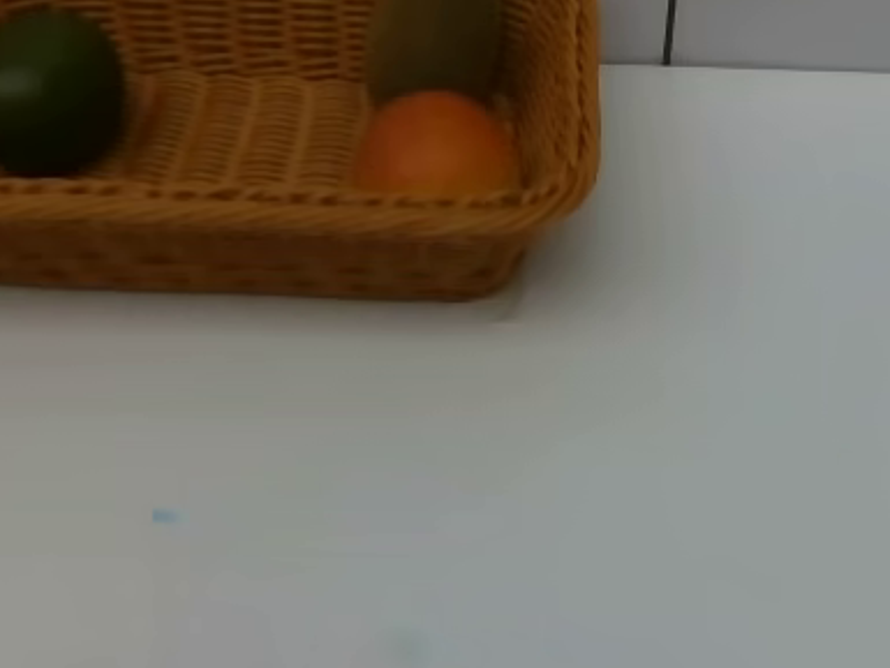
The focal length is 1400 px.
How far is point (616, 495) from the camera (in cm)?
50.1
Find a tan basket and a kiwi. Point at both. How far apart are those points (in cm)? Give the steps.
Tan basket: pixel (223, 193), depth ≈ 51.7 cm
Kiwi: pixel (438, 15), depth ≈ 60.0 cm
Difference across the image ≈ 11.4 cm
Depth difference = 60.0 - 51.7 = 8.3 cm
Straight-line distance = sqrt(difference across the image^2 + depth difference^2) = sqrt(11.4^2 + 8.3^2) = 14.1 cm
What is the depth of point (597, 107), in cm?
55.8
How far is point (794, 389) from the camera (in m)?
0.54
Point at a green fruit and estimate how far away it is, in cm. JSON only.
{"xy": [38, 84], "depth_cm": 56.6}
